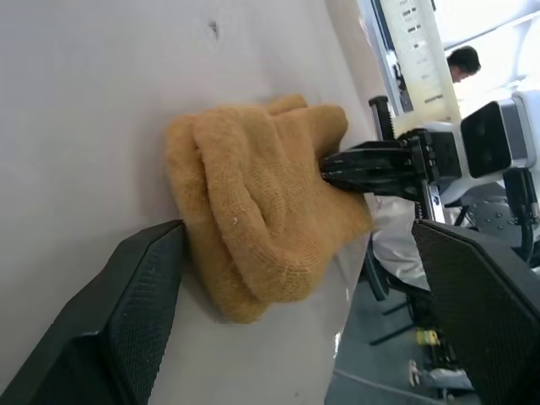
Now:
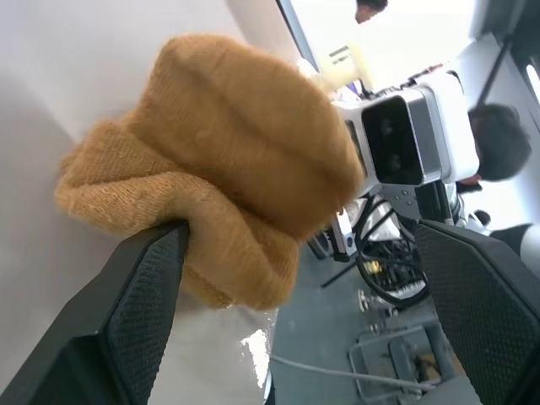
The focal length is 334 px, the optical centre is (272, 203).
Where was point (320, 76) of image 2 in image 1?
[415, 113]
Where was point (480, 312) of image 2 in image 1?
on the gripper
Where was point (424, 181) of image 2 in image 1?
[512, 165]
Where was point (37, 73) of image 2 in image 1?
[240, 46]
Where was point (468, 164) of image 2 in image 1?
out of view
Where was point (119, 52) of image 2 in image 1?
[278, 49]
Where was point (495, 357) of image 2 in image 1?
on the gripper
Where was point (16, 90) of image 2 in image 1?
[232, 51]
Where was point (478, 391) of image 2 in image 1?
on the gripper
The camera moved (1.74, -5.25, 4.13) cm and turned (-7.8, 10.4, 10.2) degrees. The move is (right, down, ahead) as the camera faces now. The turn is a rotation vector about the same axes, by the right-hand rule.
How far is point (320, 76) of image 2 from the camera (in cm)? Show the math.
Same point in image 1: (415, 113)
Lens distortion: small
Corrected for the turn = (415, 113) rotated by (7.8, -10.4, -10.2) degrees = (332, 50)
Shift in y = 50 - 76 = -26 px
Pixels from centre = 50 - 203 = -153 px
Depth = (focal length · move down - pixels from centre · move ahead) / shift = (334 · (-5.25) - (-153) · 4.13) / (-26) = (-1753.5 - (-631.89)) / (-26) = -1121.61 / (-26) = 43.1 cm
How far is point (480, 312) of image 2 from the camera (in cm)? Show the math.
Same point in image 1: it moves with the camera, so can't triangulate
Estimated depth ≈ 7.0 cm
